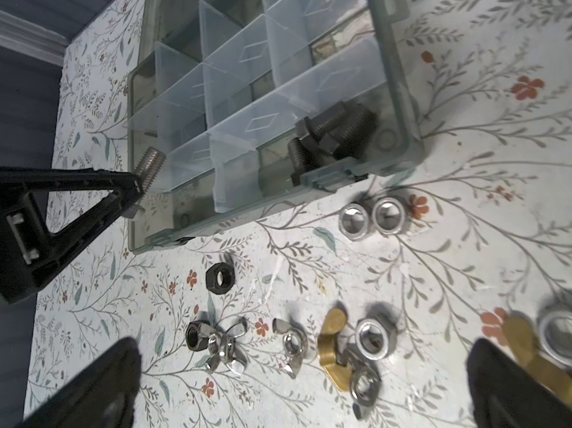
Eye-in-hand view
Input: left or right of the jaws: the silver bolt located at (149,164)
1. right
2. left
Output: 2. left
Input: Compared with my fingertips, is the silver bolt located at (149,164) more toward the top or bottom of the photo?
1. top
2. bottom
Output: 1. top
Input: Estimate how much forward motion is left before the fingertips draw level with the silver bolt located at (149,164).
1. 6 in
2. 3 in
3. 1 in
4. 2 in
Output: 1. 6 in
